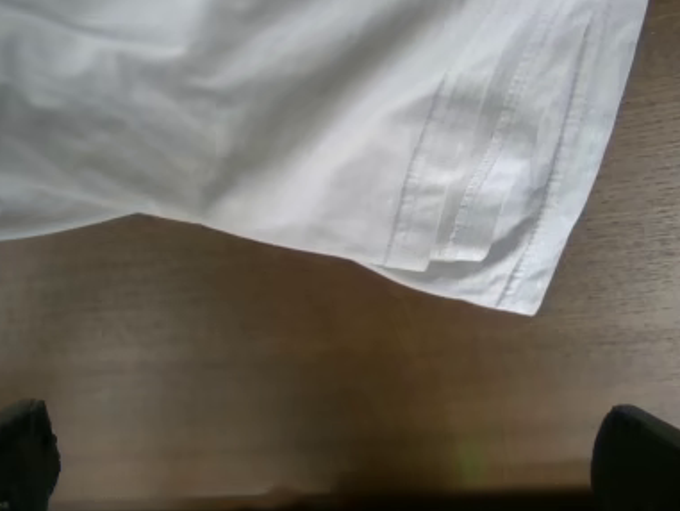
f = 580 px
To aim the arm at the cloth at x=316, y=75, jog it zero centimetres left and two centimetres up.
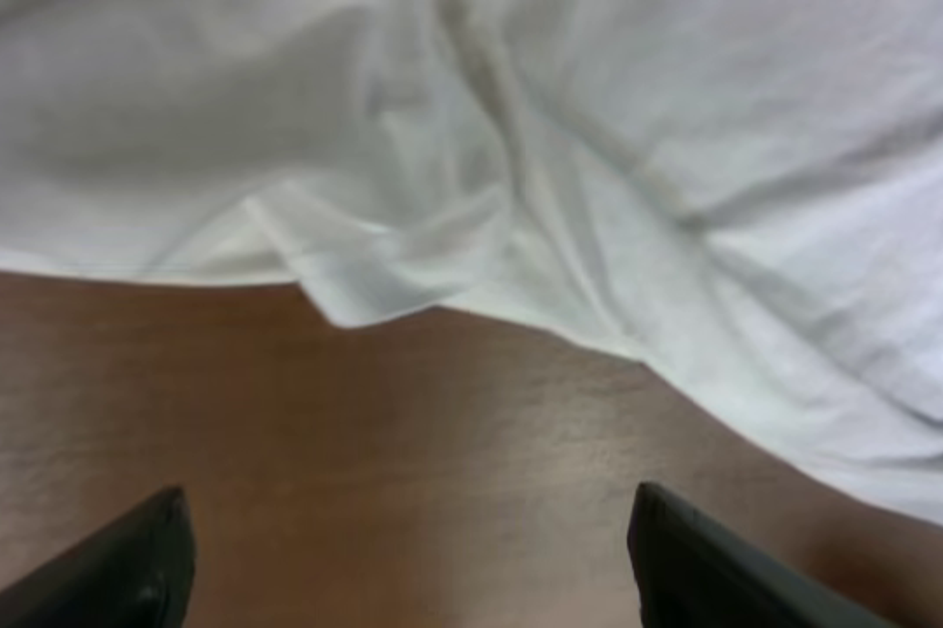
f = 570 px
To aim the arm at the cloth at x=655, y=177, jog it seven centimetres right and three centimetres up.
